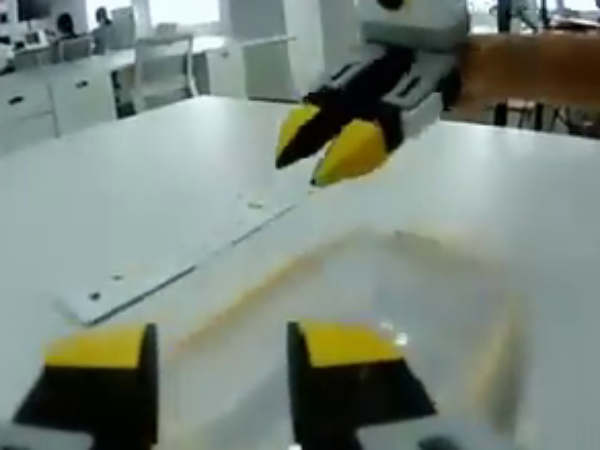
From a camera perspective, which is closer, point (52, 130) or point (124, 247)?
point (124, 247)

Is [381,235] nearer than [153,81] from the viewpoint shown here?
Yes

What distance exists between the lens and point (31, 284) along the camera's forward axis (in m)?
0.366

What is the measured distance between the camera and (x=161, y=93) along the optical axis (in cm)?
260.0

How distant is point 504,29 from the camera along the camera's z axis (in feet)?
2.823

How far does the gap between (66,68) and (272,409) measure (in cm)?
289.6

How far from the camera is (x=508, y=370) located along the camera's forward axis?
275mm

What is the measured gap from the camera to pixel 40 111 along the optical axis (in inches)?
76.64

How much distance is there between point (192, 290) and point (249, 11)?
4.703 metres

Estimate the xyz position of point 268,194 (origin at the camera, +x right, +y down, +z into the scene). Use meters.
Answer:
(-0.042, -0.040, 0.563)

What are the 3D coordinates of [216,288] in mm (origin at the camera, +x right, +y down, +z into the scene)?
(-72, 58, 381)

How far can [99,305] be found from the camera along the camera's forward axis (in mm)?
347

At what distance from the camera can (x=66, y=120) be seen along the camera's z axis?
209.1 cm

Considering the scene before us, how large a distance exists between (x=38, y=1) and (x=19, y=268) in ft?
17.919

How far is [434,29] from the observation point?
0.869ft

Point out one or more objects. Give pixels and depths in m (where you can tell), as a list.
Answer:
- transparent lid [416, 290]
- thin white strip [169, 259]: 0.422 m
- storage box [457, 311]: 0.340 m

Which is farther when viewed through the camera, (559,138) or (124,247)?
(559,138)

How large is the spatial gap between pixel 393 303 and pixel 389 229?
129 mm
